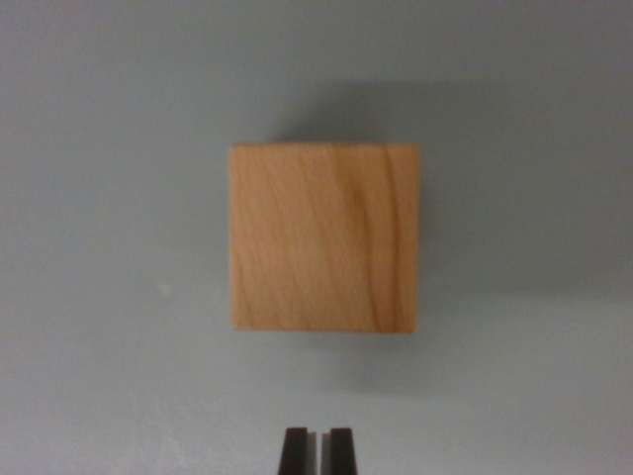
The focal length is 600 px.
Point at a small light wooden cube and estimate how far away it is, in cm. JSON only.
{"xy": [323, 213], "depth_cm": 14.0}
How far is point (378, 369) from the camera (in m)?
0.186
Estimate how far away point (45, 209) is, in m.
0.185
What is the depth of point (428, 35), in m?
0.178
